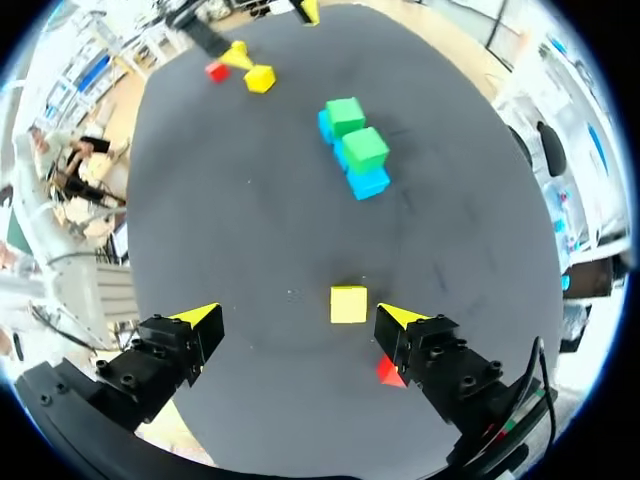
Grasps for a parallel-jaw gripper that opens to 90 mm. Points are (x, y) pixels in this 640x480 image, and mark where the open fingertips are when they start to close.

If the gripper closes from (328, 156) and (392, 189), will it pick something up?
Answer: Yes

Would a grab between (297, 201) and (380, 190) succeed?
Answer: No

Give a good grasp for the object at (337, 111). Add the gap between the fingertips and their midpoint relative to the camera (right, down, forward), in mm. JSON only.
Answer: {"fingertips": [[318, 156], [392, 146]], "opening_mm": 78, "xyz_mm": [51, -81, 195]}

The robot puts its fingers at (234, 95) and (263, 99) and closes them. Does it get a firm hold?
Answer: No

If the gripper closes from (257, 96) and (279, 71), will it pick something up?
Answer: Yes

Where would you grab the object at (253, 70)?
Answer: [[243, 78], [281, 86]]

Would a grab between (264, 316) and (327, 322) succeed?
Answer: No

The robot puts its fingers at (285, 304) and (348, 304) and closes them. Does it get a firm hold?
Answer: No

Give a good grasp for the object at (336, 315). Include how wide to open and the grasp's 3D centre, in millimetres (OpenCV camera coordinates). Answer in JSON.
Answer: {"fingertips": [[319, 302], [373, 300]], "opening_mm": 52, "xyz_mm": [39, 66, 190]}

